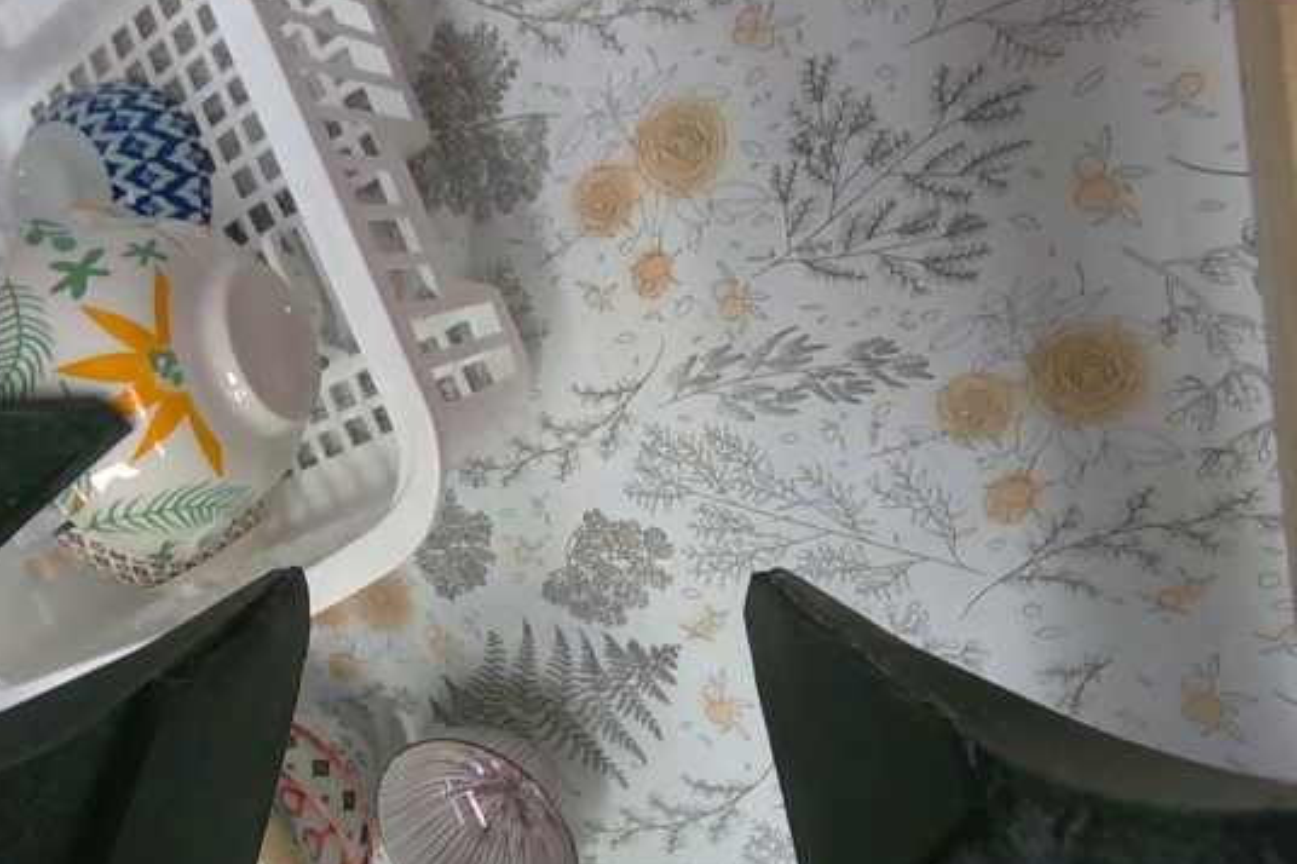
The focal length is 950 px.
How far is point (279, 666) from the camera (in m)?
0.131
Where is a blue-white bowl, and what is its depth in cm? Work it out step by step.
Pixel: (148, 141)
Edges: (86, 87), (209, 221)
Size in pixels = sqrt((209 - 86)**2 + (221 - 87)**2) = 182 px
Real size ~ 8.9 cm
Distance from the camera = focal length * real size / size in pixels = 950 * 8.9 / 182 = 46.5 cm
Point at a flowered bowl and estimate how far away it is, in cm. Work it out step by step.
Pixel: (139, 310)
Edges: (85, 541), (195, 228)
Size in pixels = sqrt((195 - 85)**2 + (541 - 228)**2) = 332 px
Real size ~ 10.4 cm
Distance from the camera = focal length * real size / size in pixels = 950 * 10.4 / 332 = 29.8 cm
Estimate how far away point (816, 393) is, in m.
0.401
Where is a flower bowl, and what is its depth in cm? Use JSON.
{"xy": [477, 807], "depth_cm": 50.4}
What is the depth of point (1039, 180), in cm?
34.7
